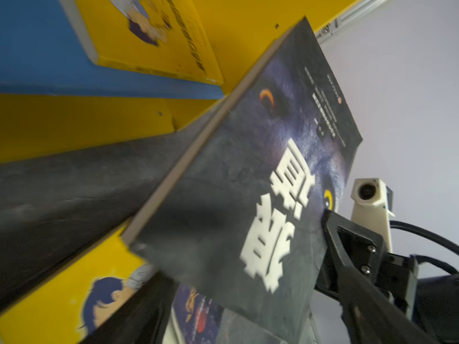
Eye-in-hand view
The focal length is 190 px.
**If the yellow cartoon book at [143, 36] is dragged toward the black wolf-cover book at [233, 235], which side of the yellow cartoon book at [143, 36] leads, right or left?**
right

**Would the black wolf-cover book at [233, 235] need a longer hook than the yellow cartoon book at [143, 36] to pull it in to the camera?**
no

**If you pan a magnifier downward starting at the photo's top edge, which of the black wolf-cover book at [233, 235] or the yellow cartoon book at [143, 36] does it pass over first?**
the yellow cartoon book

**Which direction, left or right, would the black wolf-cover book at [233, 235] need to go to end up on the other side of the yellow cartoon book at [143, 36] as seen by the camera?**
left

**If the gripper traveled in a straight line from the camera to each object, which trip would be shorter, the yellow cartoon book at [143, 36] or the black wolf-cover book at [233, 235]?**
the black wolf-cover book

